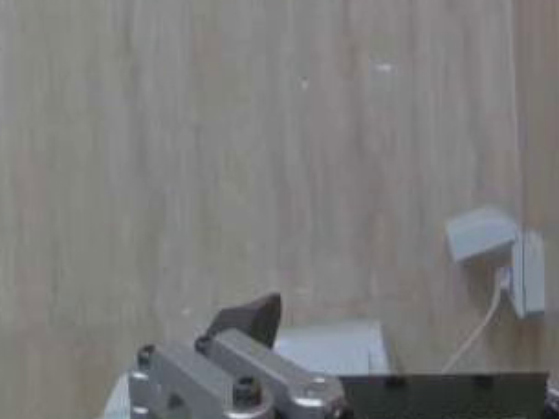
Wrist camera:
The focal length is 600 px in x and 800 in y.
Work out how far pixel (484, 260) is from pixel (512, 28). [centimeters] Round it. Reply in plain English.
Close to 32 centimeters.
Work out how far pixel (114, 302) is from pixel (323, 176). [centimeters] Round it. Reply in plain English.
Close to 42 centimeters.
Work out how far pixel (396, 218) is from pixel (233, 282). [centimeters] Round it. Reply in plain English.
Close to 31 centimeters.
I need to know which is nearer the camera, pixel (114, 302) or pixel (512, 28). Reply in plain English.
Pixel (512, 28) is nearer.
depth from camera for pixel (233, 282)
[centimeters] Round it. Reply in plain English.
I'd estimate 114 centimeters.
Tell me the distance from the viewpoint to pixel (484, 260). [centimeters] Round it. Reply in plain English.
105 centimeters or so.
